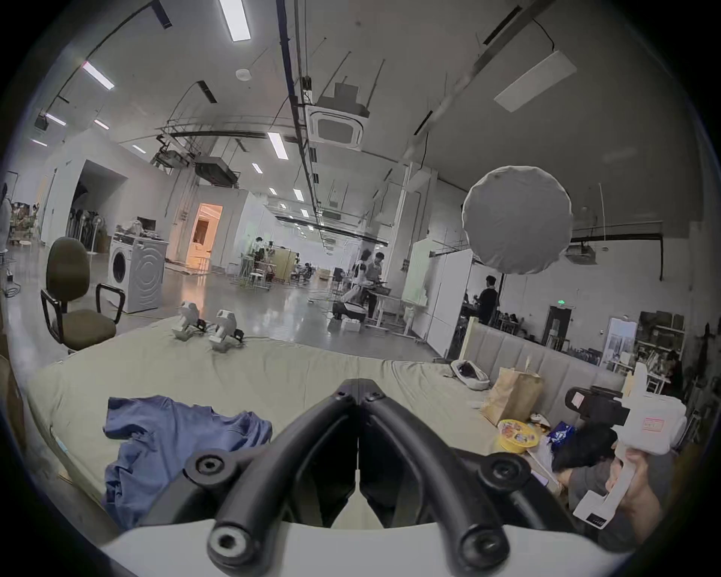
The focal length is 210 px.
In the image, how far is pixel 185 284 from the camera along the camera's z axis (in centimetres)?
366.0

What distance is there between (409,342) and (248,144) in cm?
782.5

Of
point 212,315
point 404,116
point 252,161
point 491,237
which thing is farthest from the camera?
point 252,161

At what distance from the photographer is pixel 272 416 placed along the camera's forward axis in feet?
1.761

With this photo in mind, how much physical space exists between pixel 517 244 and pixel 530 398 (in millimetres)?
1040

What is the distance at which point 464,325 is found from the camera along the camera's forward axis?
3.934 meters

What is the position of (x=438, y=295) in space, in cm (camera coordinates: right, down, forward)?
(146.0, 10.7, 380.2)

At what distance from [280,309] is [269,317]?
2.361ft

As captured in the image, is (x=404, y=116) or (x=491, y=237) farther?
(x=404, y=116)

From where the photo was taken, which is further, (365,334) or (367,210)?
(367,210)

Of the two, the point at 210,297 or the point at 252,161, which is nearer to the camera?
the point at 210,297

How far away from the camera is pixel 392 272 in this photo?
20.660 ft

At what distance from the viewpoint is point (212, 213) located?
235.91 inches

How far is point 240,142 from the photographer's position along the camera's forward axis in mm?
5426

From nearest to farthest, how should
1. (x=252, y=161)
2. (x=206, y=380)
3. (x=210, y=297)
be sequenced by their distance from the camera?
(x=206, y=380)
(x=210, y=297)
(x=252, y=161)

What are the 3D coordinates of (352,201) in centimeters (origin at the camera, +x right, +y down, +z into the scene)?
(-31.7, -338.2, 774.0)

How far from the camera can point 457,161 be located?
5.258 meters

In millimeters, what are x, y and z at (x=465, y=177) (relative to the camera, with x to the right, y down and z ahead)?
(3454, -3690, 5879)

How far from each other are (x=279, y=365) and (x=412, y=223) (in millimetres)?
6341

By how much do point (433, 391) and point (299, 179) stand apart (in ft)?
26.252

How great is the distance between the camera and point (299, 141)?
3931mm

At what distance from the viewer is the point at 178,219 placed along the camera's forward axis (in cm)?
516.9

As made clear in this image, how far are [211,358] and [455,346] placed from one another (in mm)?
3595
